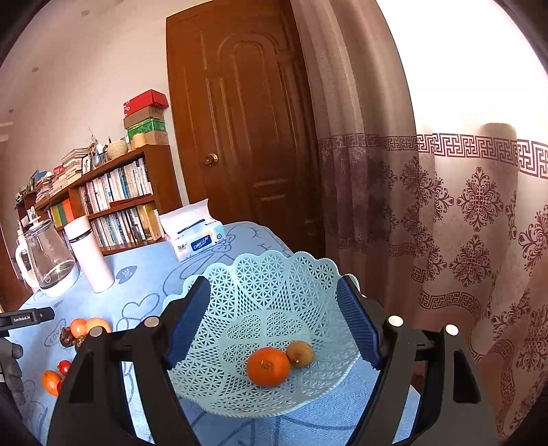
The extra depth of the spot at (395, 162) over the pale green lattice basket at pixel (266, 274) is 327 millimeters.
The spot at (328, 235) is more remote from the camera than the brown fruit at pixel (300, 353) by 815 millimeters.
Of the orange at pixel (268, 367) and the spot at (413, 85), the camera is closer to the orange at pixel (268, 367).
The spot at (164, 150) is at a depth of 1021 millimeters.
